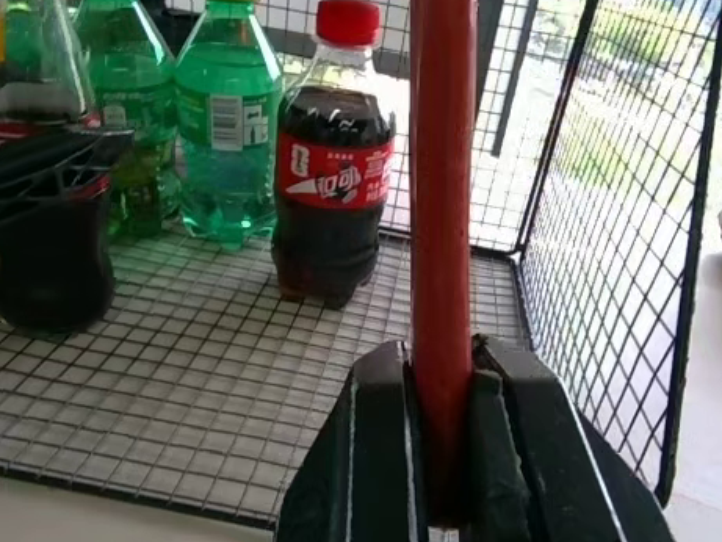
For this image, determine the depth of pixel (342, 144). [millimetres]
Roughly 285 mm.
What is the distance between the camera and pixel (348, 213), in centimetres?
Roughly 29.8 cm.
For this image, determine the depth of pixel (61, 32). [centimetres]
Roughly 24.9 cm.
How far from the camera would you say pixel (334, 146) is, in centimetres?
Roughly 28.5 cm.
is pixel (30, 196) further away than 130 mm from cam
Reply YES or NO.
YES.
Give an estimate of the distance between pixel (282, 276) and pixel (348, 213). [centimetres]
Roughly 5.6 cm.
